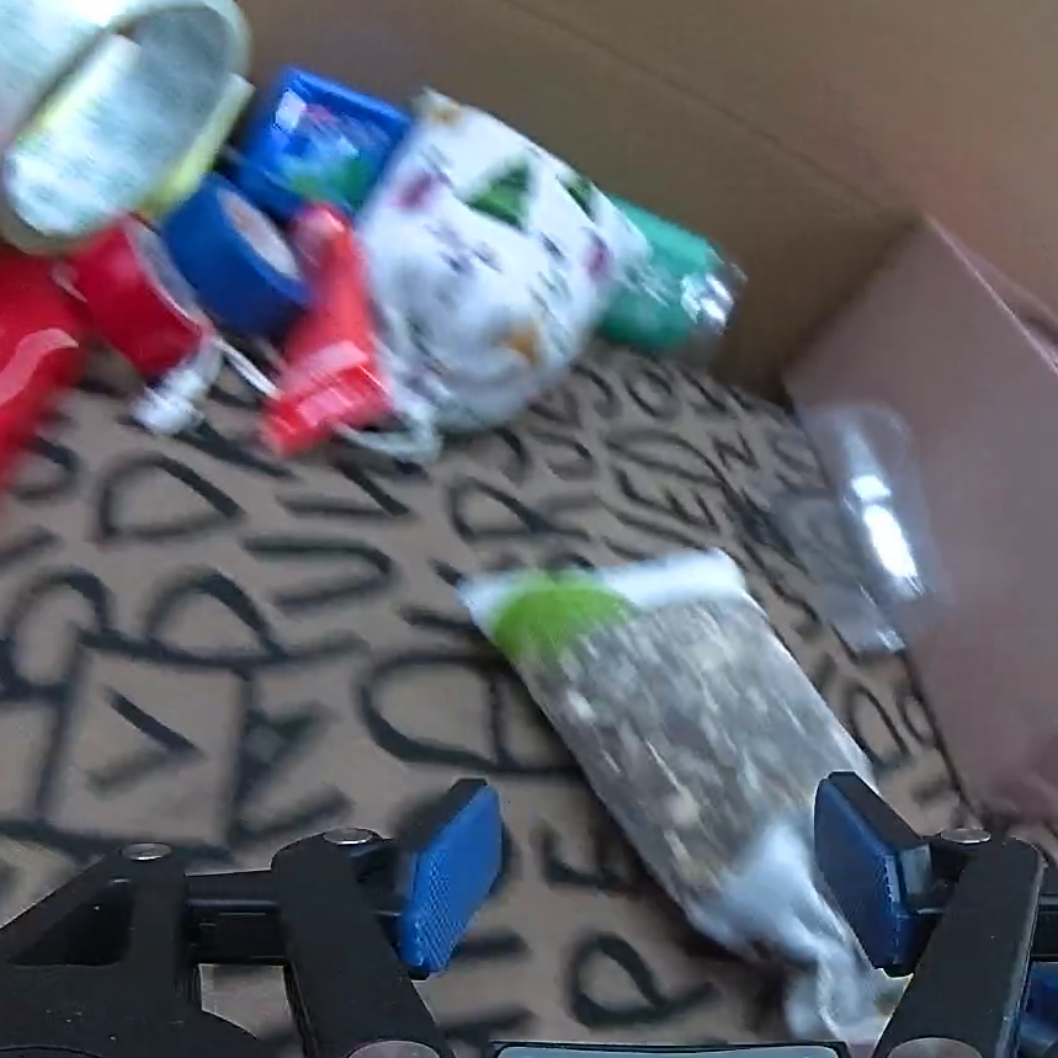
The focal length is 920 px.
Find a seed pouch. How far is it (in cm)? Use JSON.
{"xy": [690, 712], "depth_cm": 21.6}
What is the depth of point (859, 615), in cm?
34.5
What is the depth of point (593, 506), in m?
0.315
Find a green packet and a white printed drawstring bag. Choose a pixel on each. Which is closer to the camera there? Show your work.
Green packet: pixel (665, 293), depth: about 38.3 cm
White printed drawstring bag: pixel (493, 269), depth: about 27.1 cm
Depths: 27.1 < 38.3
Closer: white printed drawstring bag
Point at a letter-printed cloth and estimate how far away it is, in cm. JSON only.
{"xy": [12, 675], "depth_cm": 15.4}
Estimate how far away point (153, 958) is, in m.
0.067
